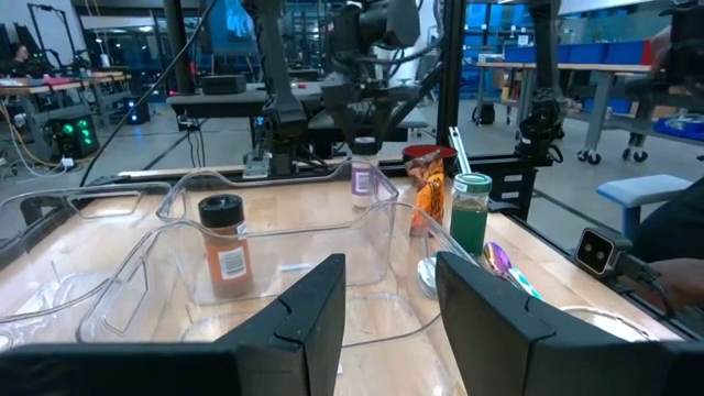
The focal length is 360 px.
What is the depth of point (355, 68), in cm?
51.7
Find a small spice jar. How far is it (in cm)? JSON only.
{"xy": [221, 208], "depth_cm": 36.3}
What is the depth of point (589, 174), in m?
3.059
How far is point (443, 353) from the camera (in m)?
0.321
